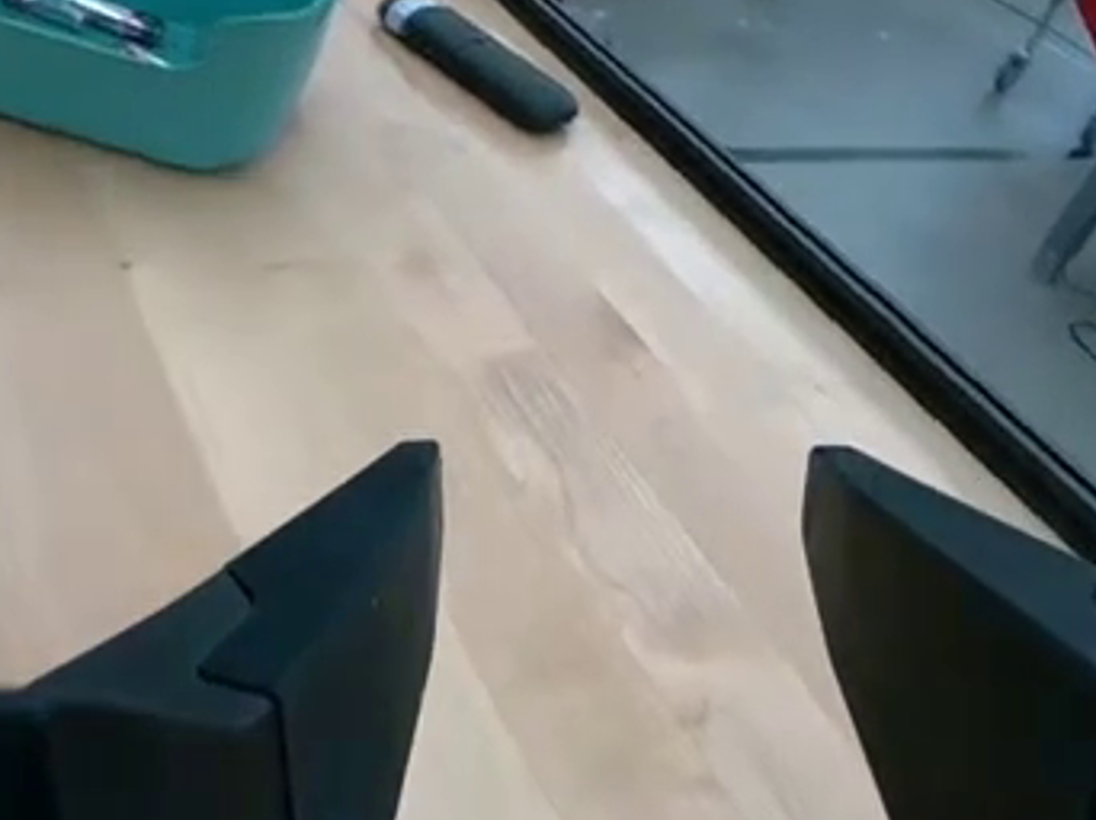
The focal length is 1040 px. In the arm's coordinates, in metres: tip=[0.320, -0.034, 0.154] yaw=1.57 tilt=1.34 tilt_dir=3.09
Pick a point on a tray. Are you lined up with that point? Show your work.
Tray: pixel (142, 75)
Where the gripper would land if it went straight down: below the picture
Gap right in the picture ≈ -0.137 m
Gap up in the picture ≈ 0.292 m
Picture right, in the arm's axes = (cos(yaw), sin(yaw)) = (cos(1.57), sin(1.57)) = (0.001, 1.000)
Picture up, in the arm's axes = (-sin(yaw), cos(yaw)) = (-1.000, 0.001)
Move = gap right × picture right + gap up × picture up = -0.137 × (0.001, 1.000) + 0.292 × (-1.000, 0.001) = (-0.292, -0.137) m
Target = tip + move = (0.320, -0.034) + (-0.292, -0.137) = (0.028, -0.171) m
Length of the move = √((-0.292)² + (-0.137)²) = 0.323 m
Lined up (within 0.02 m)? 0.323 ≥ 0.02, so no
